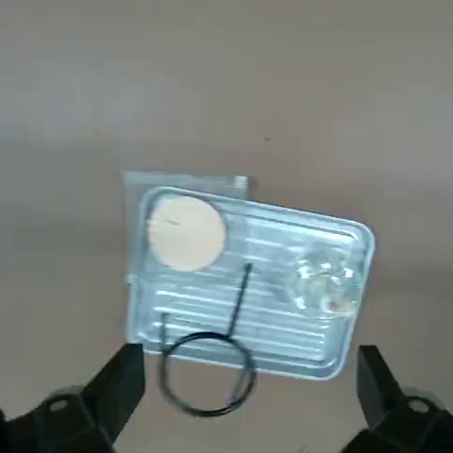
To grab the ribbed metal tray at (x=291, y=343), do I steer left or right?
right
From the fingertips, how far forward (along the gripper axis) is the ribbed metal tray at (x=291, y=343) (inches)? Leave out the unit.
10.8
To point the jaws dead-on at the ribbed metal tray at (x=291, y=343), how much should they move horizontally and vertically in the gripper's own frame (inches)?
right by 1.0, down by 4.8
